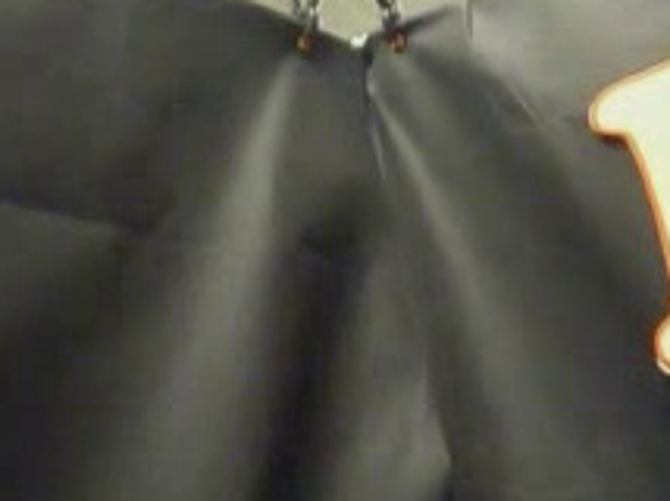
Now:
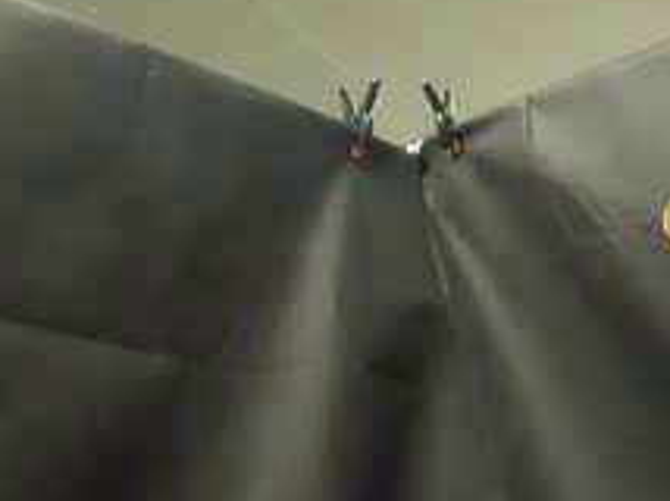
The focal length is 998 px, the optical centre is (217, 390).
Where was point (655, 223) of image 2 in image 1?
[581, 116]
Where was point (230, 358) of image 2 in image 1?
[168, 234]
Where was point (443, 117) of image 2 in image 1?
[388, 13]
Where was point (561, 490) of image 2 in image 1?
[484, 367]
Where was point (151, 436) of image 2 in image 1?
[92, 303]
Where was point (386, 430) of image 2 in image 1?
[318, 307]
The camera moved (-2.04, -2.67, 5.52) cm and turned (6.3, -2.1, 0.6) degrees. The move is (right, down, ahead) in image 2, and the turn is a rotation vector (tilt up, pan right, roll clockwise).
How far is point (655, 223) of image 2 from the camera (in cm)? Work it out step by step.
Match in image 1: (581, 116)
Lens distortion: too large to triangulate
Depth ≈ 83.0 cm
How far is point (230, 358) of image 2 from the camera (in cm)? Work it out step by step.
Match in image 1: (168, 234)
Lens distortion: too large to triangulate
Depth ≈ 74.3 cm
